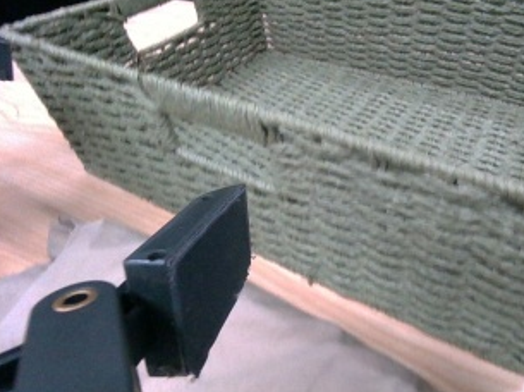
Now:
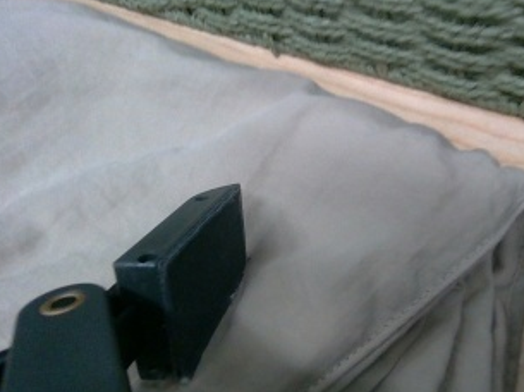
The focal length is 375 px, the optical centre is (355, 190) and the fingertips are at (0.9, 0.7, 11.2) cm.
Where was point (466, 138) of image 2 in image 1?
[436, 367]
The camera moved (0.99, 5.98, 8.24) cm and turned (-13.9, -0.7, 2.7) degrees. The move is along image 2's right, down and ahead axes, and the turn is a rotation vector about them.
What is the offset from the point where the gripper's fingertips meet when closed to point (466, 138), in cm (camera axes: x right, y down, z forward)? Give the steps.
In image 1: (436, 367)
Lens distortion: small
With the camera's turn undone = (436, 367) rotated by (13.9, 0.7, -2.7) degrees = (440, 262)
Disparity in y = 262 − 138 = 124 px
Pixels from centre = 262 − 190 = 72 px
Depth = (focal length × move down − pixels from centre × move ahead) / disparity = (375 × 5.98 − 72 × 8.24) / 124 = (2242.5 − 593.28) / 124 = 1649.22 / 124 = 13.3 cm
Right of the camera = (x − centre x) × depth / focal length = (466 − 355) × 13.3 / 375 = 3.9 cm
Down from the camera = (y − centre y) × depth / focal length = (138 − 190) × 13.3 / 375 = -1.8 cm
Offset = (right, down, depth) − fingertips = (3.9, -1.8, 13.3) − (0.9, 0.7, 11.2) = (3.0, -2.5, 2.1) cm
Would the fingertips close on that exact spot? no
